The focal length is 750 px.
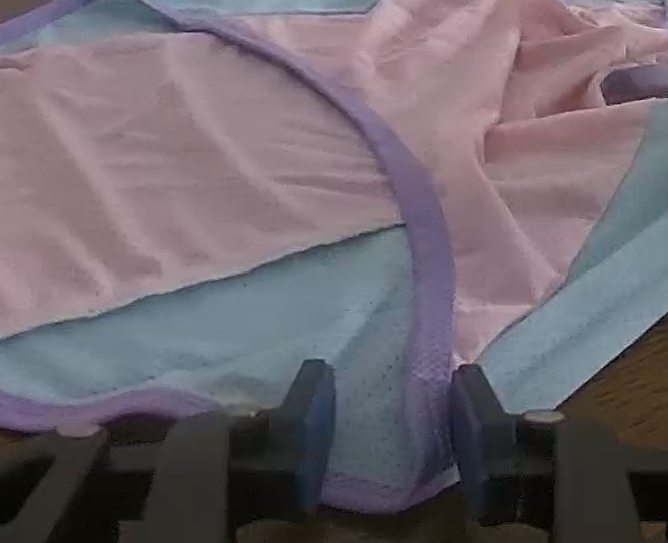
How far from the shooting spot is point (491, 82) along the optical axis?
28.1cm

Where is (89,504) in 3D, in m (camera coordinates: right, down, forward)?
(-0.030, 0.028, 0.084)

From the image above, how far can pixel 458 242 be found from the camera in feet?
0.71

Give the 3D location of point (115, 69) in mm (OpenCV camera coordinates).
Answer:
(-92, -82, 293)

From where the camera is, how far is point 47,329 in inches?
7.36

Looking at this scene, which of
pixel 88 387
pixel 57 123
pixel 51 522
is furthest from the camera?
pixel 57 123

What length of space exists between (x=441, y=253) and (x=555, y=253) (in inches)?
1.36

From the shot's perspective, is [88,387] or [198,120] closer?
[88,387]

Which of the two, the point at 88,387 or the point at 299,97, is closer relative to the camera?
the point at 88,387

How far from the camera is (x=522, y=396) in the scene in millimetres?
178

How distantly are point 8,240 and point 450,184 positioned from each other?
0.14 meters

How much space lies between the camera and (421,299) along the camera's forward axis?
0.20m

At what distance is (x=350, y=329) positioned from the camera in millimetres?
194

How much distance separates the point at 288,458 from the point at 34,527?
0.04 meters

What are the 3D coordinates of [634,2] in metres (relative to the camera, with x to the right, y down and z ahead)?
(0.169, -0.151, 0.377)

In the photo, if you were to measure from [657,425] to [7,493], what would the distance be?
0.15 metres

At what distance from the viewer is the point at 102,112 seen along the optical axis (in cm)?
26.5

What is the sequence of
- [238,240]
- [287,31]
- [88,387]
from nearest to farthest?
[88,387]
[238,240]
[287,31]

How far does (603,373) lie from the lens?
18.6cm

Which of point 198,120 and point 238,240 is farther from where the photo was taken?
point 198,120

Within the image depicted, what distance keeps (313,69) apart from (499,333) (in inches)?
5.88

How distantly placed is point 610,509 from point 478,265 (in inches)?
5.35

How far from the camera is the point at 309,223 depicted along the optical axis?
0.22 metres
